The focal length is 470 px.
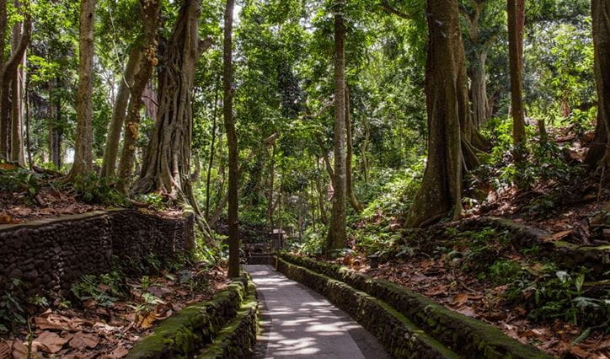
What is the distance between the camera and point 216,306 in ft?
21.5

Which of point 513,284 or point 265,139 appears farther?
point 265,139

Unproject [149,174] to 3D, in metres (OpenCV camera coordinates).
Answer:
(-4.16, -0.12, 12.55)

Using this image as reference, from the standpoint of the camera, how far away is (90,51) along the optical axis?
30.1 ft

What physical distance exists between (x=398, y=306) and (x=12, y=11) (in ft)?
40.9

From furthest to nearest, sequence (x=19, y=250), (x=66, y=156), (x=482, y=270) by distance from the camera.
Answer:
(x=66, y=156)
(x=482, y=270)
(x=19, y=250)

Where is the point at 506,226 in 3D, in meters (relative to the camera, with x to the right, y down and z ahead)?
(3.11, 0.72, 7.23)

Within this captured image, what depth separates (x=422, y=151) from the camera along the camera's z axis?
27.5m

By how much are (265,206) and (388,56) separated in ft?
47.4

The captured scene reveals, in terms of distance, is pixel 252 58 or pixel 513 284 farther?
pixel 252 58

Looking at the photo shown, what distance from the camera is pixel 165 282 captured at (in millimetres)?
8320

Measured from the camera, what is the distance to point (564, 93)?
568 inches

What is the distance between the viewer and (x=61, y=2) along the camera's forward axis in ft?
47.7

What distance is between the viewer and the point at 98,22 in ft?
56.8

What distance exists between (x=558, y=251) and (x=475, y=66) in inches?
640

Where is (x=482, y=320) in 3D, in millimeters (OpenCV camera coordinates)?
(1876, 1493, 4961)

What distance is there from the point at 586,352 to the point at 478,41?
18701 mm

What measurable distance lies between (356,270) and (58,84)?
1674 centimetres

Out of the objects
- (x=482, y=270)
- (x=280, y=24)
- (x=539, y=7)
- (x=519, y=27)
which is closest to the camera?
(x=482, y=270)

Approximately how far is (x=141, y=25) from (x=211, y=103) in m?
6.05

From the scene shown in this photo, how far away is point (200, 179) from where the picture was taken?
34938 millimetres

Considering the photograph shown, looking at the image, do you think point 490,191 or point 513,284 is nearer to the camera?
point 513,284

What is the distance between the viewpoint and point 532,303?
4852 mm
